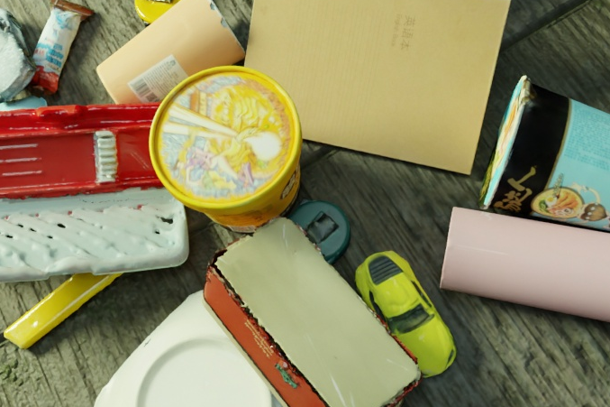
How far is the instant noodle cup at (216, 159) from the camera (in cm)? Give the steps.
Endpoints: (235, 65), (235, 231)
Actual span ≈ 13.6 cm
Span in the image = 231 - 65 = 166 px
Focal length ≈ 830 px
Distance = focal length × actual span / span in the image = 830 × 13.6 / 166 = 68.0 cm
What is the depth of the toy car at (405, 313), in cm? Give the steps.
Endpoints: (369, 256), (445, 370)
Actual span ≈ 10.8 cm
Span in the image = √((445 - 369)² + (370 - 256)²) = 137 px
Distance = focal length × actual span / span in the image = 830 × 10.8 / 137 = 65.4 cm
